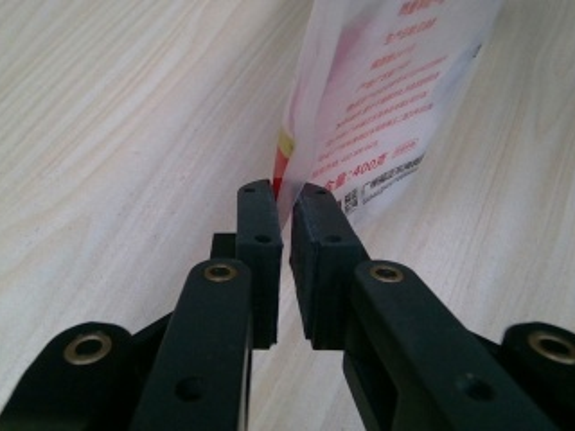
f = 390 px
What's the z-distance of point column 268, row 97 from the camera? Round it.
Around 0.21 meters

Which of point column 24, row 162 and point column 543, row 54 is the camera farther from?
Point column 543, row 54

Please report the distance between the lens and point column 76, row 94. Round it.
Around 0.20 meters

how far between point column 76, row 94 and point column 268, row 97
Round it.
Around 0.10 meters

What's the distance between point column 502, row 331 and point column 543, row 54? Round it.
Around 0.18 meters

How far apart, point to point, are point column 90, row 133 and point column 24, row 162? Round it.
Around 0.03 meters

